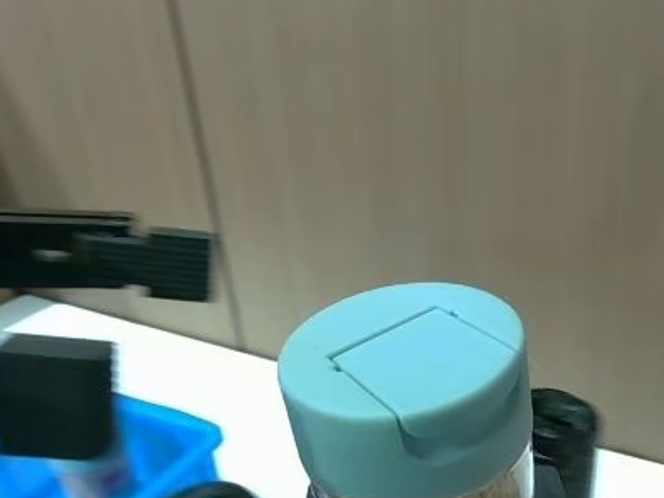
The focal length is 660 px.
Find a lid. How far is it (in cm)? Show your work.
Pixel: (405, 384)
Endpoints: (288, 410), (528, 383)
Span in the image = sqrt((528 - 288)^2 + (410 - 383)^2) = 242 px
True span: about 4.1 cm
Distance from the camera = focal length * true span / span in the image = 660 * 4.1 / 242 = 11.2 cm
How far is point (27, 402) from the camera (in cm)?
10.3
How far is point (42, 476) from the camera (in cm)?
52.7
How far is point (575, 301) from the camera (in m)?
0.500
